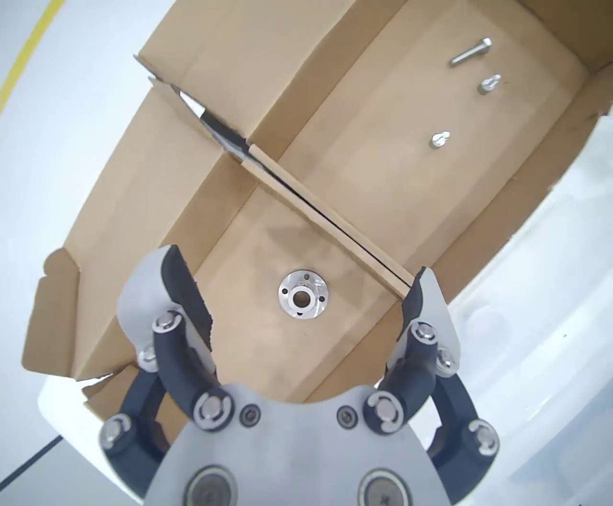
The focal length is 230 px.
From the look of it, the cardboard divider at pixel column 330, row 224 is 0.188 m from the camera.
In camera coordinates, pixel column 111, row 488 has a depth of 0.475 m.
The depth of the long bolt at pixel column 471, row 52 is 0.207 m.
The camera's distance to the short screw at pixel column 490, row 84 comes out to 0.205 m.
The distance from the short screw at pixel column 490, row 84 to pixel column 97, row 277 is 0.484 m.
